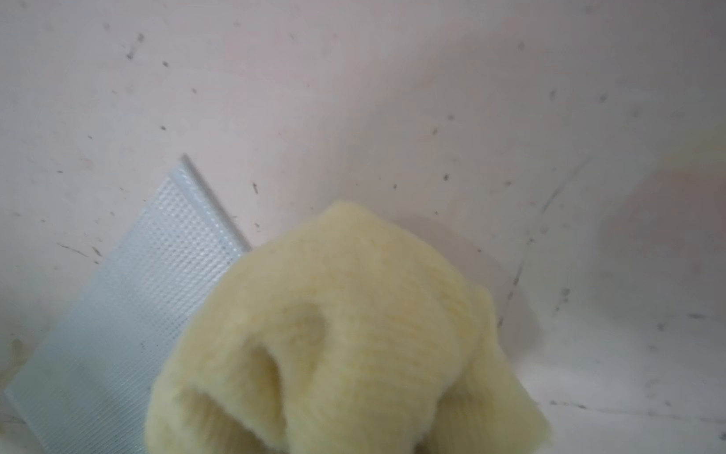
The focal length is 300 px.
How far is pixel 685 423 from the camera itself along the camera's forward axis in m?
0.09

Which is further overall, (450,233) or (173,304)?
(173,304)

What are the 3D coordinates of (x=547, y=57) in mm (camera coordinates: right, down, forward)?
(47, -41, 80)

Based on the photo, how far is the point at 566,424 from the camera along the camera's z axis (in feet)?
0.34

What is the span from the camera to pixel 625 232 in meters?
0.09

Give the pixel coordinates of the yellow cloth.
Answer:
[348,343]

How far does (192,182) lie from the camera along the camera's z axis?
115 millimetres

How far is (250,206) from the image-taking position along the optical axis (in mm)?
111

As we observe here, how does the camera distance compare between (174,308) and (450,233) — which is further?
(174,308)

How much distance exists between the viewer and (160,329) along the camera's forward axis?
0.14 m

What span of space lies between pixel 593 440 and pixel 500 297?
5.3 cm

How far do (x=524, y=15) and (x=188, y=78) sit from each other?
10.9 cm

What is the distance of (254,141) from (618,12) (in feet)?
0.35

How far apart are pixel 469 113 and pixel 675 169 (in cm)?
5.1

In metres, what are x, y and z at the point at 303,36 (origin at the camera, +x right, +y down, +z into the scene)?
(-0.019, -0.056, 0.092)

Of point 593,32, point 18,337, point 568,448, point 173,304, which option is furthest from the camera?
point 18,337

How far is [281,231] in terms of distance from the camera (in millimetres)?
110

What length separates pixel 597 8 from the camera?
0.08 meters
